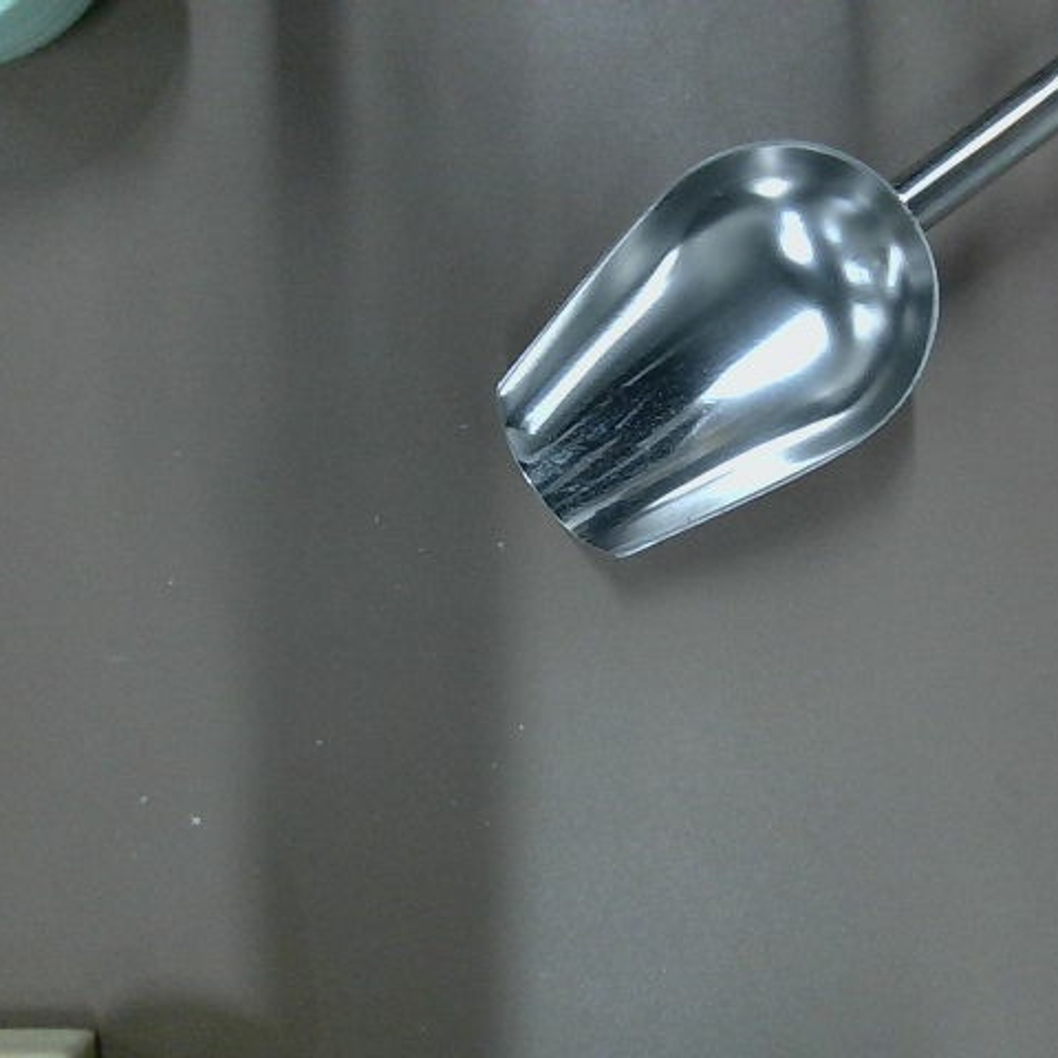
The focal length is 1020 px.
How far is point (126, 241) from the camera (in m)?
0.347
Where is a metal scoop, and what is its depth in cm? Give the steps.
Position in the image: (724, 351)
Edges: (747, 145), (938, 325)
Apparent size = sqrt((938 - 747)^2 + (325 - 145)^2) = 262 px
Real size ≈ 8.0 cm
Distance = focal length * real size / apparent size = 1020 * 8.0 / 262 = 31.1 cm
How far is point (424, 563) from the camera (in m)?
0.349
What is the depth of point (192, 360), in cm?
34.8
